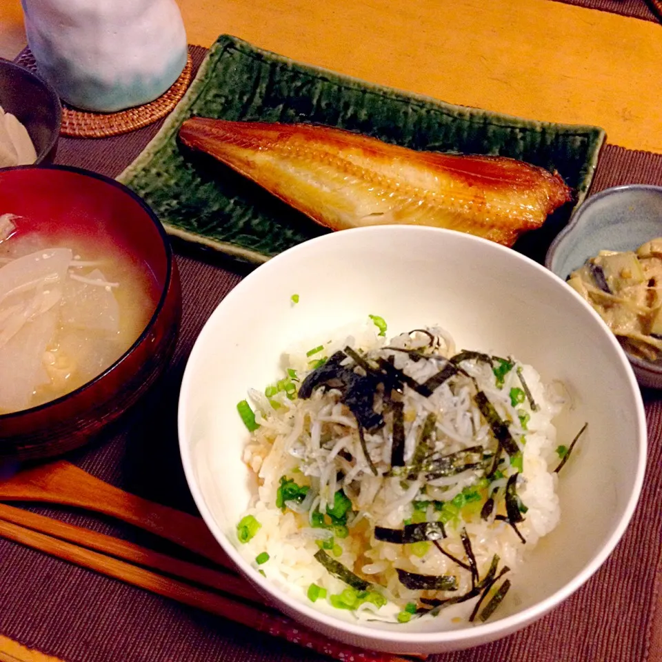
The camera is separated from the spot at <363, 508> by 13.3 in.
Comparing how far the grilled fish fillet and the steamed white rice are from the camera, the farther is the grilled fish fillet.
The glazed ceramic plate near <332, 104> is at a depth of 20.7 in.
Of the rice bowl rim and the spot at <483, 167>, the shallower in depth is the rice bowl rim.
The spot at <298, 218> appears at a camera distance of 19.0 in.
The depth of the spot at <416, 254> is 15.5 in.
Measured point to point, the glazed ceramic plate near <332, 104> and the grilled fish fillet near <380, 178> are 3.1 in apart.
